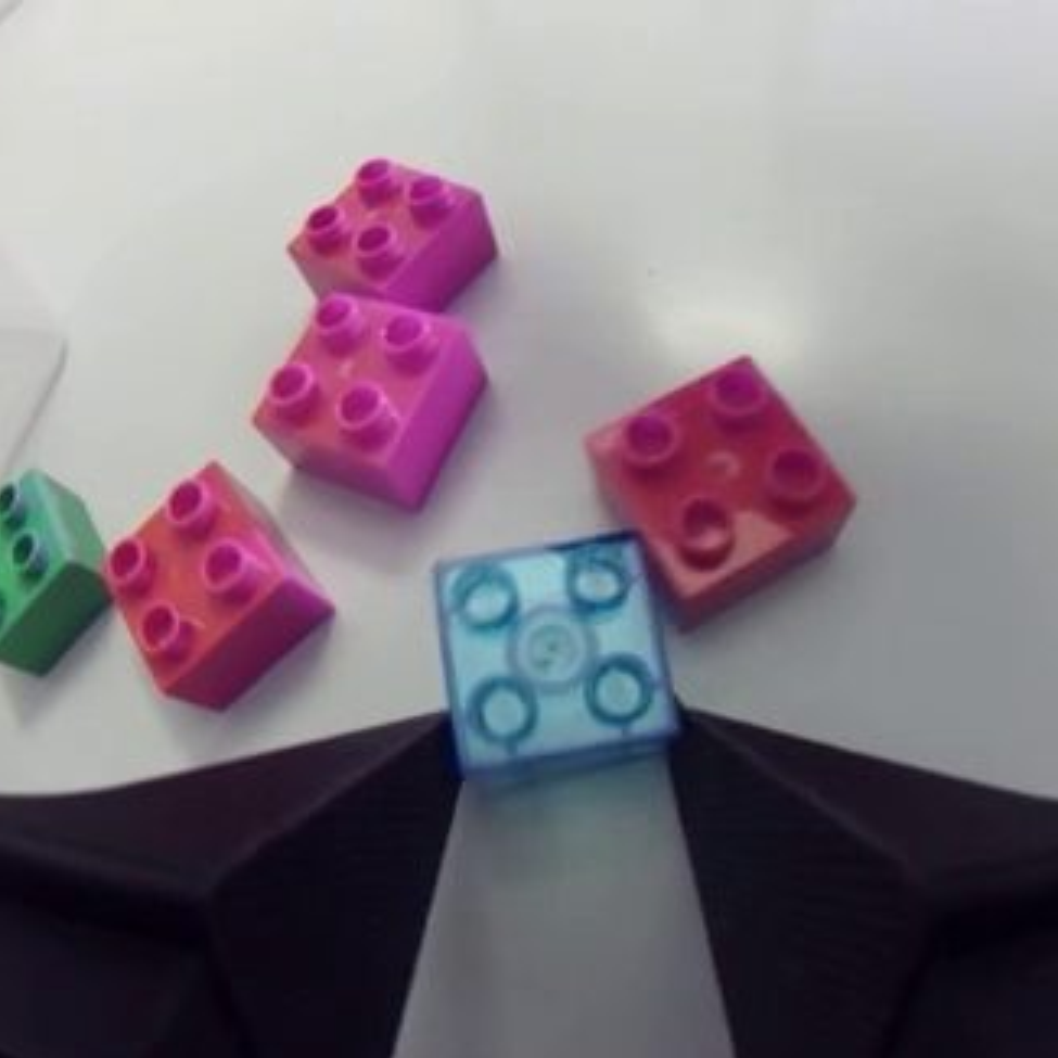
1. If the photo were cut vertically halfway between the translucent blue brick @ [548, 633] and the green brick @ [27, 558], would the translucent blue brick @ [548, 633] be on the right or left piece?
right
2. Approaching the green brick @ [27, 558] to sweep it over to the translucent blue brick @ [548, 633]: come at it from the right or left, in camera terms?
left
